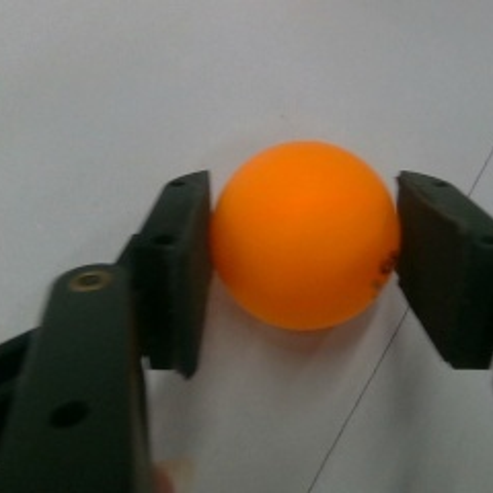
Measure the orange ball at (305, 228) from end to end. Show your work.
Physical size: about 3.8 cm
Edge pixels: (305, 142), (305, 329)
Size in the image = 329 - 142 = 187 px
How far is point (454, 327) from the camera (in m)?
0.081
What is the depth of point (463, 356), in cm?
8.3
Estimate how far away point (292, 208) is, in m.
0.083
